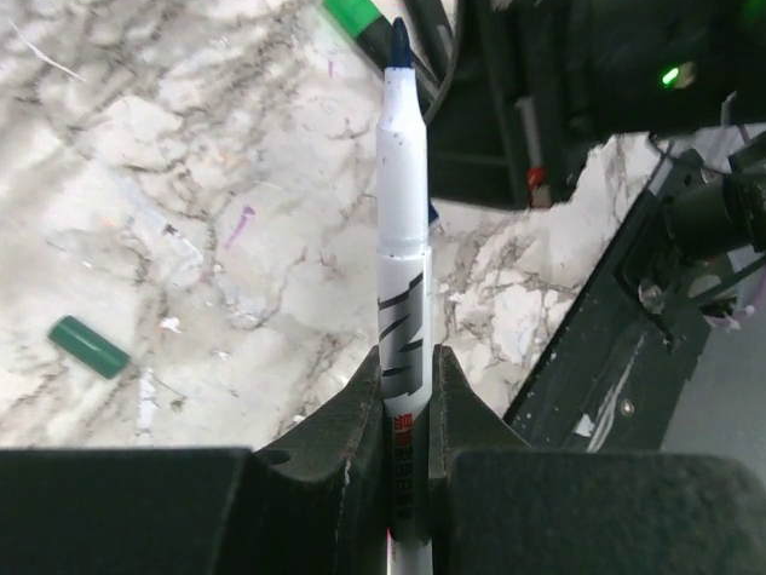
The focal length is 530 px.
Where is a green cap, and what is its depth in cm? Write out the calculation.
Position in the image: (73, 335)
Endpoints: (55, 324), (121, 369)
Size in pixels = sqrt((121 - 55)**2 + (369 - 324)**2) = 80 px
Physical size ~ 3.2 cm
Distance = focal length * physical size / size in pixels = 530 * 3.2 / 80 = 21.2 cm
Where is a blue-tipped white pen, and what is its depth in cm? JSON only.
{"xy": [403, 208], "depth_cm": 8.5}
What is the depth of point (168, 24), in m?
0.28
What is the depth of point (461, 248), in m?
0.35
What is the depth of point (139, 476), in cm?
3.3
